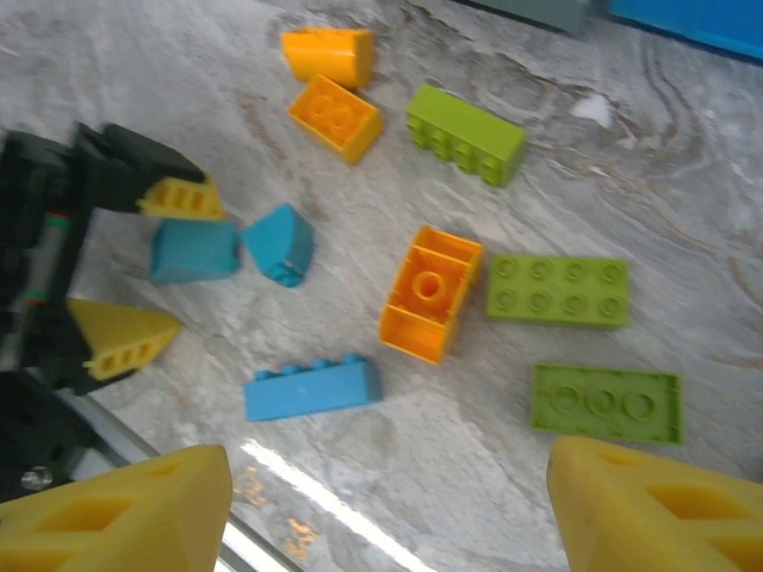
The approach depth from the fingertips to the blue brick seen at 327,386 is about 4.4 inches.
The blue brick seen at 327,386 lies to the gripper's left.
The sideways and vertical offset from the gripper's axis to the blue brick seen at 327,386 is 1.1 inches left and 2.6 inches down.
